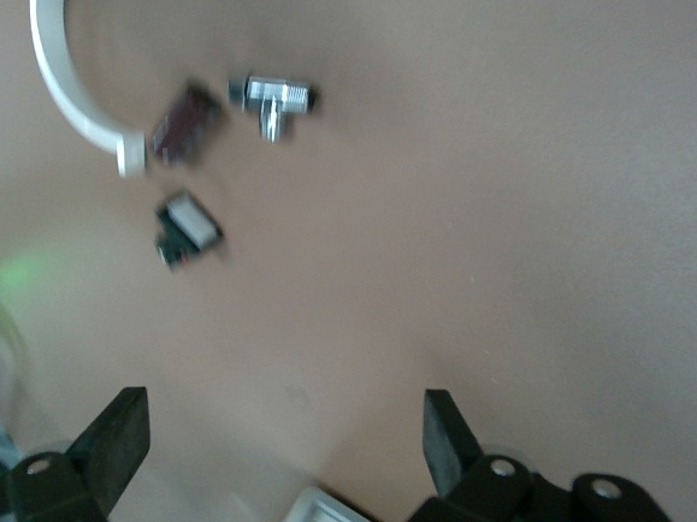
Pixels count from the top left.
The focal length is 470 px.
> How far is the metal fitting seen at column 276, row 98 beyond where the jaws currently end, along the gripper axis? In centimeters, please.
15.6 centimeters.
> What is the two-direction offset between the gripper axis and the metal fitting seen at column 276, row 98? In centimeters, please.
Left by 1.6 centimeters and up by 14.2 centimeters.
